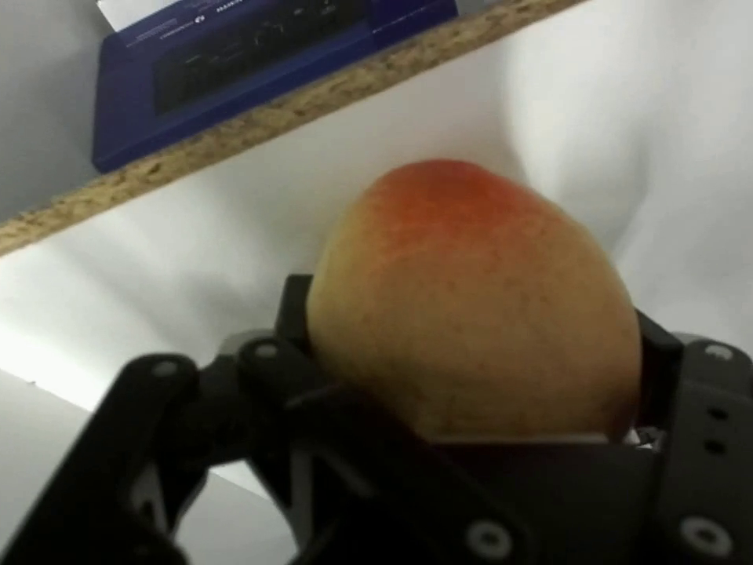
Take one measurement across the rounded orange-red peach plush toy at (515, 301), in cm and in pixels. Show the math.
True size ≈ 7.0 cm
Edges: (307, 301), (631, 301)
Size in the image = 631 - 307 = 324 px
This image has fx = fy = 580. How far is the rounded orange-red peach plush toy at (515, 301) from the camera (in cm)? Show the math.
Distance = focal length × true size / size in the image = 580 × 7.0 / 324 = 12.5 cm
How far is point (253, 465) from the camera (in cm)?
11.8
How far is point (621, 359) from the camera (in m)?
0.116
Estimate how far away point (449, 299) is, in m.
0.115
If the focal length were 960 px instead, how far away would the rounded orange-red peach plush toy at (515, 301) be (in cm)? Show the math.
Distance = focal length × true size / size in the image = 960 × 7.0 / 324 = 20.7 cm
